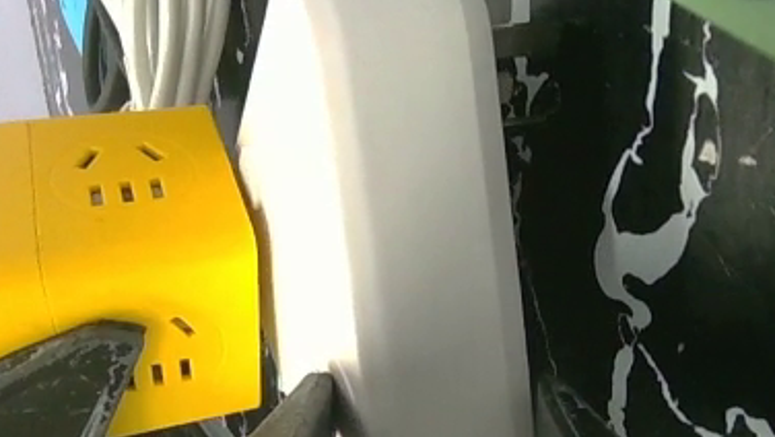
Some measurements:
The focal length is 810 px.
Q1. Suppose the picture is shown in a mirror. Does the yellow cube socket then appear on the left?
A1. no

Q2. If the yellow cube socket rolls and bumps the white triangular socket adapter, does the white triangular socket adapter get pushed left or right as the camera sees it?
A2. right

